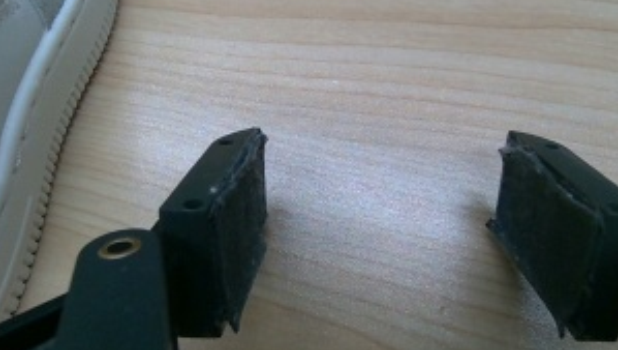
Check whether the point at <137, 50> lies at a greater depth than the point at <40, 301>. Yes.
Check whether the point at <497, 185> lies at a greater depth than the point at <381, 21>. No.
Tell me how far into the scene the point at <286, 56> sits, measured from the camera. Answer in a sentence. Along the camera's viewing axis, the point at <286, 56> is 13.1 cm out.
